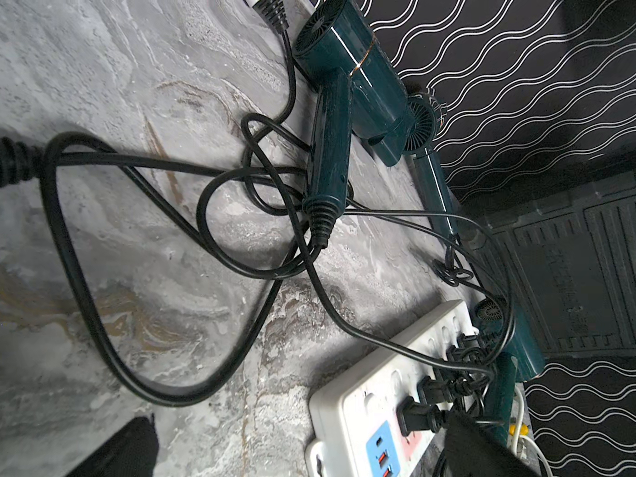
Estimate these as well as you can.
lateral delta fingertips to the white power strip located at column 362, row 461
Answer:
0.038 meters right
